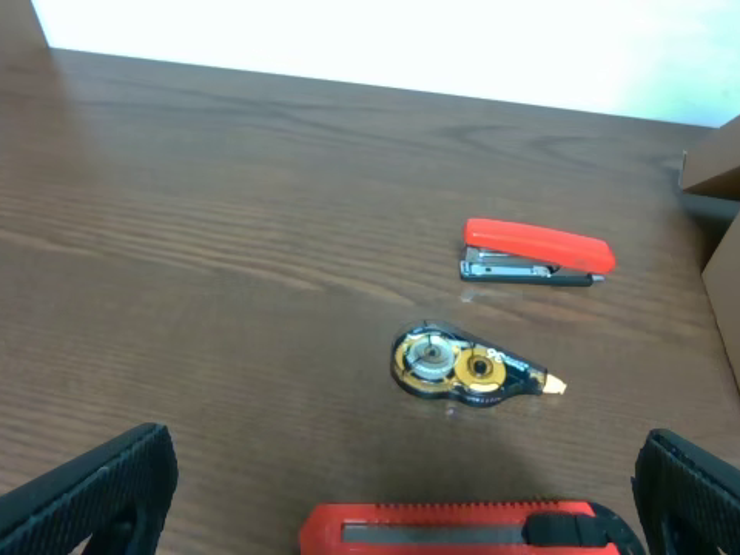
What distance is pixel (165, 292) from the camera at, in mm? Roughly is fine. 334 mm
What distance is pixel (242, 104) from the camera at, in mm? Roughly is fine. 549 mm
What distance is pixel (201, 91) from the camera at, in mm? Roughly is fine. 571 mm
